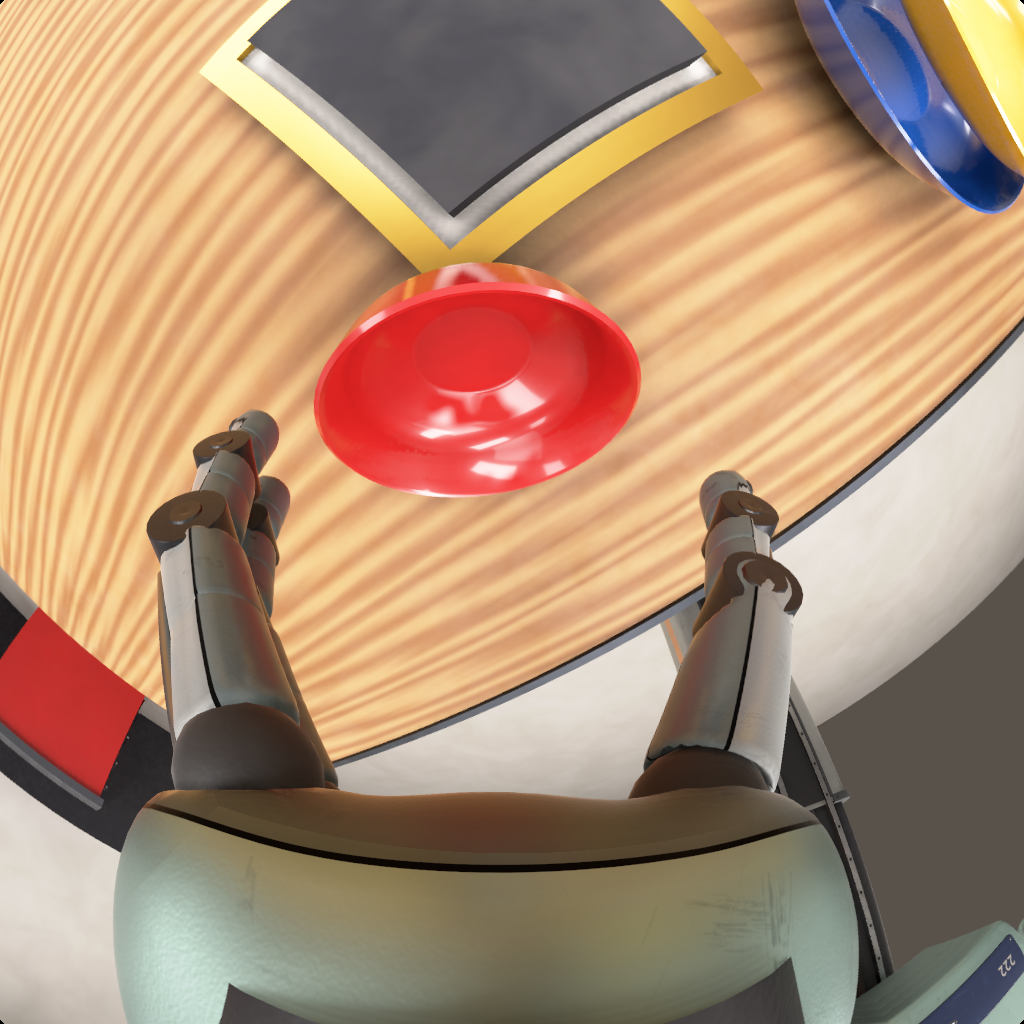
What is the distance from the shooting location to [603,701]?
1.89 meters

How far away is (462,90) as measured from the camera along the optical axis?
10.3 cm

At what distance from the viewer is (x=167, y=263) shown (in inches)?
6.27

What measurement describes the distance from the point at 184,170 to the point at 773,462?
389mm

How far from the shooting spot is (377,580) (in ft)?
0.94

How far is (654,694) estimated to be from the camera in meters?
1.88

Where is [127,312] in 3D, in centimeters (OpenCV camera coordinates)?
(-23.2, -12.1, 16.9)

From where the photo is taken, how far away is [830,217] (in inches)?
6.12

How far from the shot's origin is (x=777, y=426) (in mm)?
229

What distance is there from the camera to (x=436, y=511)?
10.07 inches

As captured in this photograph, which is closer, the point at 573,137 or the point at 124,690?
the point at 573,137

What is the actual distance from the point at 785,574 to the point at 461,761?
2604mm

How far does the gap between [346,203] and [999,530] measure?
338.9cm

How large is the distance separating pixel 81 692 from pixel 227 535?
2984mm

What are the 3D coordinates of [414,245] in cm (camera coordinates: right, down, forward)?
(-3.9, -10.7, 14.9)

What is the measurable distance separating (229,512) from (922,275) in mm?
373

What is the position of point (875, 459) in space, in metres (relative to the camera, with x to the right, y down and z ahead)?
(0.269, -0.039, 0.241)

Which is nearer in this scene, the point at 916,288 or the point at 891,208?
the point at 891,208

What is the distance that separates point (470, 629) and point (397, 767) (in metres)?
2.57

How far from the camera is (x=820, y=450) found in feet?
0.78

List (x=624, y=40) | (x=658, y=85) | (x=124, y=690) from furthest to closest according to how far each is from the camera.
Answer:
(x=124, y=690) > (x=658, y=85) > (x=624, y=40)

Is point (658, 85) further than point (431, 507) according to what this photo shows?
No

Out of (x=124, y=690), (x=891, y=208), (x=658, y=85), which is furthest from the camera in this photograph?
(x=124, y=690)
